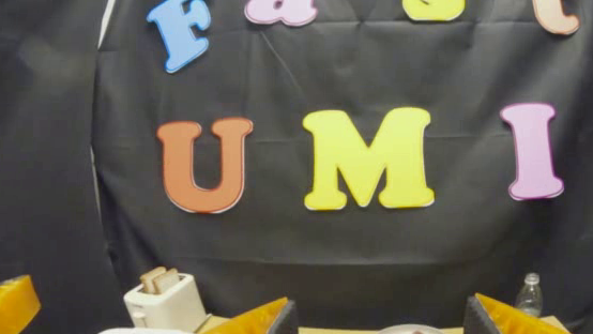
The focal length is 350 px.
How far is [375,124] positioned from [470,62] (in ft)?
1.16

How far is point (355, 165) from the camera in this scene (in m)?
0.92

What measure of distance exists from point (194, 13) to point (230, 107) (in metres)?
0.41

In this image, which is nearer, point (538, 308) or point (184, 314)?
point (538, 308)

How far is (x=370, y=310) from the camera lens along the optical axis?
0.86 m

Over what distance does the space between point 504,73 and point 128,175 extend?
46.22 inches

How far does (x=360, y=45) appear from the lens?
0.93m

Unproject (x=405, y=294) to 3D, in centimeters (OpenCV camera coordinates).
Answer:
(28.0, 39.9, 84.5)

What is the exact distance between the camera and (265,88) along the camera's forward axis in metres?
0.98

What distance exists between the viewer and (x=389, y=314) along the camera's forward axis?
33.58 inches

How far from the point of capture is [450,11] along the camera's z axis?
0.88m

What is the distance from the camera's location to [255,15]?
985mm

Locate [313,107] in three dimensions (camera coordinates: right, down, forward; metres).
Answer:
(0.043, -0.188, 0.954)

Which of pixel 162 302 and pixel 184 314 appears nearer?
pixel 162 302

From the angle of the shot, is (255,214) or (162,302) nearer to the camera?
(162,302)

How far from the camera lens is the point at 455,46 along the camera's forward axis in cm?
87.2

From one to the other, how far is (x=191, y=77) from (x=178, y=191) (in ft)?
1.28
